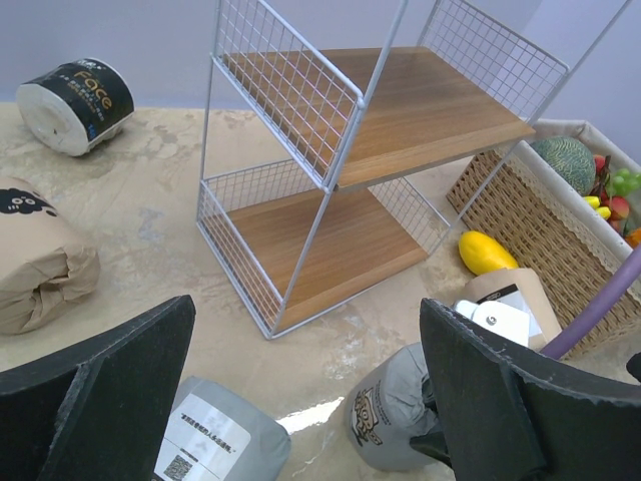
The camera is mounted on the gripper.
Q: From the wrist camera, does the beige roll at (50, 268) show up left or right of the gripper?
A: left
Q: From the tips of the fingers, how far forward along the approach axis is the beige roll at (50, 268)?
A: 0.136 meters
